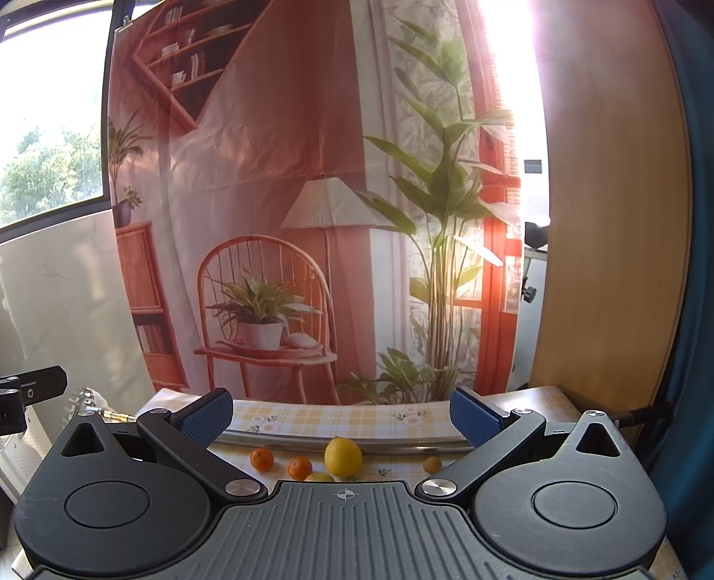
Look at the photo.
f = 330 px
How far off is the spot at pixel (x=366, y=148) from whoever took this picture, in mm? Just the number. 714
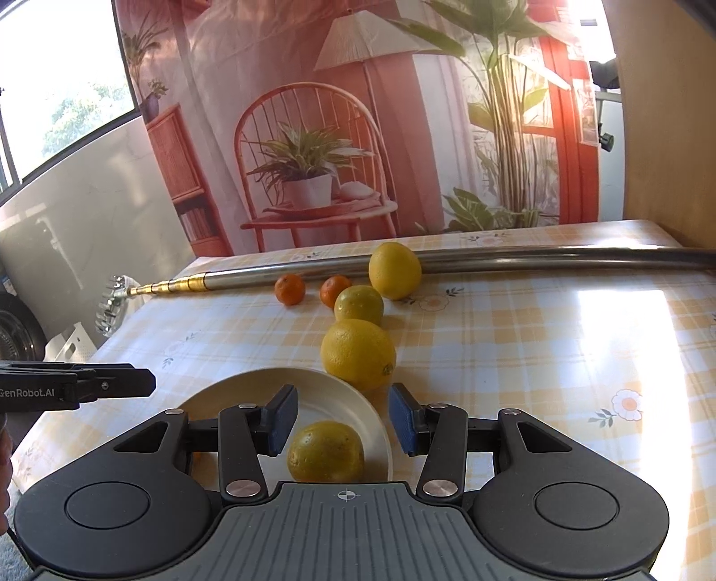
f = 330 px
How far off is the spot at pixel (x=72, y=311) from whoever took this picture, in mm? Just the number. 1113
